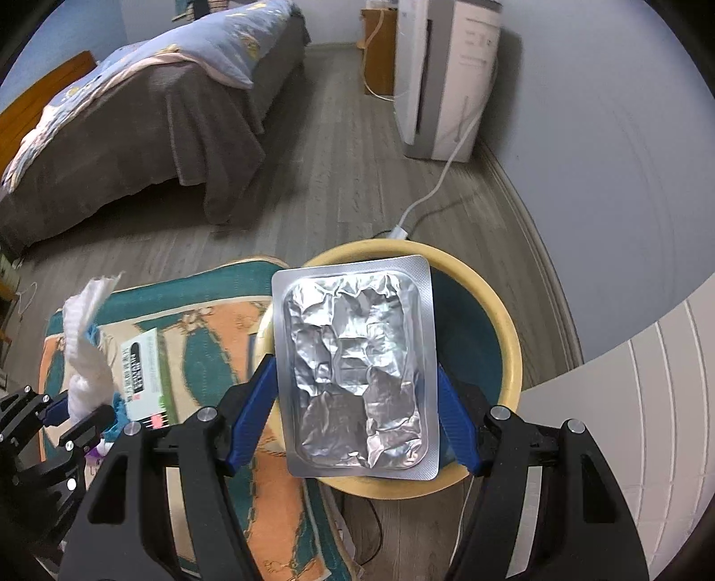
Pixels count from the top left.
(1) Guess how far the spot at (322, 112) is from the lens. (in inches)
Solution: 40.8
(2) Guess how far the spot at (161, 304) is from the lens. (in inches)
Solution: 11.4
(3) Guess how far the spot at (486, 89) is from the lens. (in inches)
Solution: 22.5
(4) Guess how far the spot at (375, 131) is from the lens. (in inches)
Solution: 36.6
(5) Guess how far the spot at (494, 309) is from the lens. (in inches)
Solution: 10.4
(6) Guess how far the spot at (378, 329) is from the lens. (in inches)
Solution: 4.3
